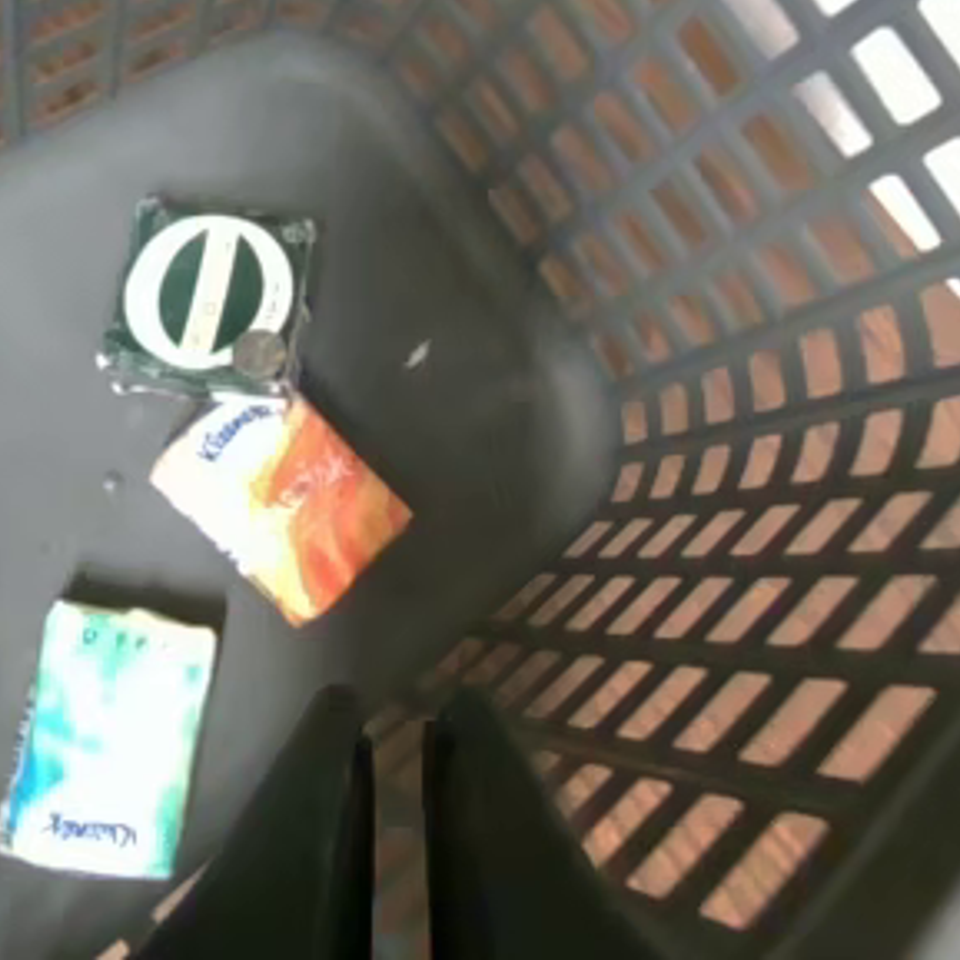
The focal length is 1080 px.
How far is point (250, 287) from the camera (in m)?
0.360
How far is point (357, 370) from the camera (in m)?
0.404
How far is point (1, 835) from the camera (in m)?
0.325
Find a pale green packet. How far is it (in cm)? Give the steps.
Location: (91, 812)
Endpoints: (78, 869), (129, 612)
Span in pixels = √((129 − 78)² + (869 − 612)²) = 262 px
True span ≈ 7.3 cm
Distance = focal length × true span ÷ span in pixels = 1080 × 7.3 ÷ 262 = 30.1 cm
